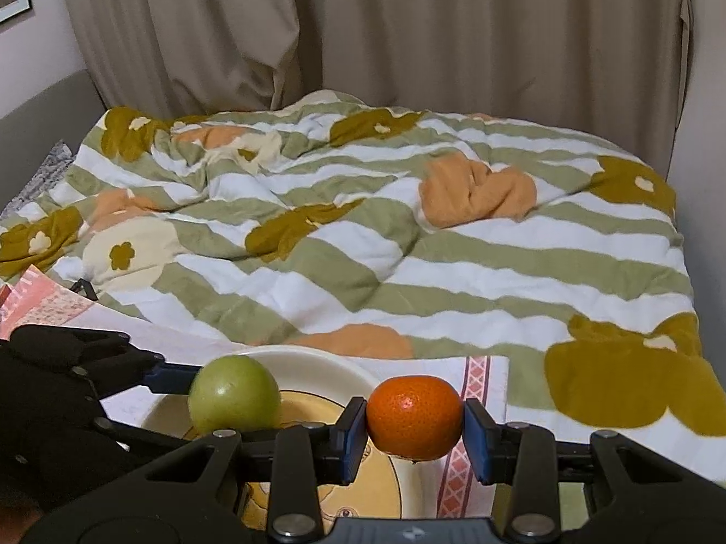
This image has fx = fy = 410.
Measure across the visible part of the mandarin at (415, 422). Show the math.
Physical size ≈ 2.9 cm
Edges: (415, 375), (415, 461)
Size in pixels = 461 − 375 = 86 px
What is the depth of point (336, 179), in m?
0.798
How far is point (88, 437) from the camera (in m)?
0.114
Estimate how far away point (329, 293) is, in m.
0.568
